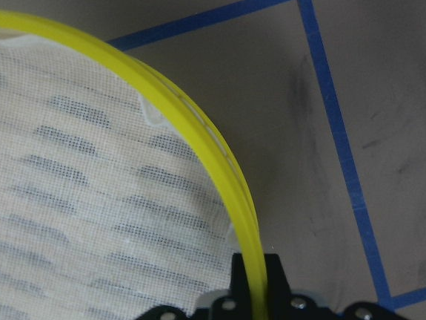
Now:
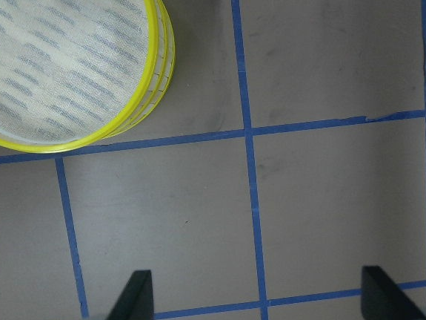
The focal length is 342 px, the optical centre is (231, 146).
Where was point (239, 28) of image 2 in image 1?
[344, 139]
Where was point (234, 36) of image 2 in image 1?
[337, 153]
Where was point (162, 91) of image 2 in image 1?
hidden
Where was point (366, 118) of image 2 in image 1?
out of view
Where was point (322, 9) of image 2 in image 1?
out of view
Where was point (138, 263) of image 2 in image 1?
out of view
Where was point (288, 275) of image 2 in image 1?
out of view
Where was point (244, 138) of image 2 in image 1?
hidden
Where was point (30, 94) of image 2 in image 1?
out of view
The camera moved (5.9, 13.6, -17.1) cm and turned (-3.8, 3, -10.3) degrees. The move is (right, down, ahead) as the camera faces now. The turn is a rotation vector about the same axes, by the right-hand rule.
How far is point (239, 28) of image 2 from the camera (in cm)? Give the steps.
Match in image 1: (344, 139)
Lens distortion: small
Without the rotation = (344, 139) rotated by (3.8, -3, 10.3) degrees = (326, 135)
Parallax in y = 135 - 28 = 107 px
Pixels from centre = 135 - 146 = -11 px
Depth = (focal length * move down - pixels from centre * move ahead) / parallax = (342 * 13.6 - (-11) * (-17.1)) / 107 = (4651.2 - 188.1) / 107 = 4463.1 / 107 = 41.7 cm
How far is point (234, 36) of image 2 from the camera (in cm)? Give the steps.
Match in image 1: (337, 153)
Lens distortion: small
Without the rotation = (337, 153) rotated by (3.8, -3, 10.3) degrees = (317, 147)
Parallax in y = 147 - 36 = 111 px
Pixels from centre = 147 - 146 = 1 px
Depth = (focal length * move down - pixels from centre * move ahead) / parallax = (342 * 13.6 - 1 * (-17.1)) / 111 = (4651.2 - (-17.1)) / 111 = 4668.3 / 111 = 42.1 cm
